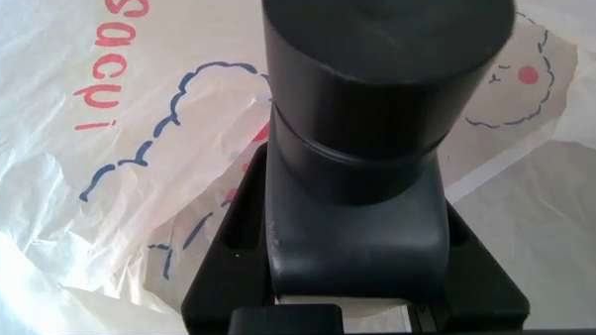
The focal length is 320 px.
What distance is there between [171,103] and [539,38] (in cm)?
18.7

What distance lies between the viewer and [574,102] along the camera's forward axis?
170mm

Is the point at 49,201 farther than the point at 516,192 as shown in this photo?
No

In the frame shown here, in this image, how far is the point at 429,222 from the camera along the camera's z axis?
0.07m

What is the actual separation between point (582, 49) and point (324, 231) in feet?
0.62

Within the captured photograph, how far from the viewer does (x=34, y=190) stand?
4.21 inches

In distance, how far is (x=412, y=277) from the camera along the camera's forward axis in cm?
7.0

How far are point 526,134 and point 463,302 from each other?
135mm

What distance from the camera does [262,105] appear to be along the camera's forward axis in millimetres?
156

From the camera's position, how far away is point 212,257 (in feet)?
0.26

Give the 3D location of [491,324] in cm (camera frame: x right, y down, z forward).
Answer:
(4.1, 3.3, 6.8)

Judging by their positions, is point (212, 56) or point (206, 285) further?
point (212, 56)

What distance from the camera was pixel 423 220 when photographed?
7.0cm

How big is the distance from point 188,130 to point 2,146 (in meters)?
0.06

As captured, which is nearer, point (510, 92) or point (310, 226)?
point (310, 226)

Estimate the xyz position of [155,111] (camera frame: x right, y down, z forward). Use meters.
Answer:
(-0.056, -0.022, 0.129)

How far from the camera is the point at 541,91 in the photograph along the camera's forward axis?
17.0 cm
